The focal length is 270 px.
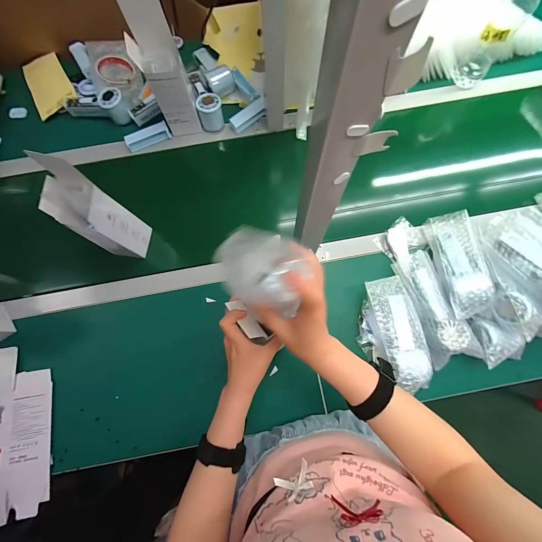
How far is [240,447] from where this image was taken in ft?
1.178

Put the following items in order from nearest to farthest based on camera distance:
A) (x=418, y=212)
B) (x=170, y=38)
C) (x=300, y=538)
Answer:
(x=300, y=538)
(x=170, y=38)
(x=418, y=212)

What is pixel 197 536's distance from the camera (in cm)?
30.0

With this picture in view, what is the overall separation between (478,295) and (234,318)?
421 millimetres

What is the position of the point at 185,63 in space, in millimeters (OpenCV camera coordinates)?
(-228, -555, 724)

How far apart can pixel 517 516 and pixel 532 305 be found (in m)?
0.329

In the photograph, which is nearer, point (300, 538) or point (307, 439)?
point (300, 538)

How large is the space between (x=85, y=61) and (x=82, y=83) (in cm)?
5.0

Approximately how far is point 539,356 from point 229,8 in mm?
1222

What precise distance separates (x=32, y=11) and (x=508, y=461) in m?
2.695

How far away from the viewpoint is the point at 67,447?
50.2cm

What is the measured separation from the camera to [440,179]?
617mm

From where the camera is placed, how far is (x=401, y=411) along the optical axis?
32.4 cm

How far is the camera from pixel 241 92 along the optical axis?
0.666 m

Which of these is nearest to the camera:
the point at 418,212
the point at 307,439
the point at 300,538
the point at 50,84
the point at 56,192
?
the point at 300,538

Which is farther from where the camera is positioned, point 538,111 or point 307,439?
point 538,111

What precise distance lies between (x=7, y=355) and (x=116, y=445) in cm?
28.2

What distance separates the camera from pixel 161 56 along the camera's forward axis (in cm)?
49.0

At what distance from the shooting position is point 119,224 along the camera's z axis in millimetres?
487

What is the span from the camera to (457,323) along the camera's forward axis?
1.557ft

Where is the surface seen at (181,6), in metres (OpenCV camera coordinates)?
(-0.418, -1.231, 1.261)

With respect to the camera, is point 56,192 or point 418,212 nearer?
point 56,192

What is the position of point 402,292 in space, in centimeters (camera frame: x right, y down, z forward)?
(24.6, 4.1, 50.9)
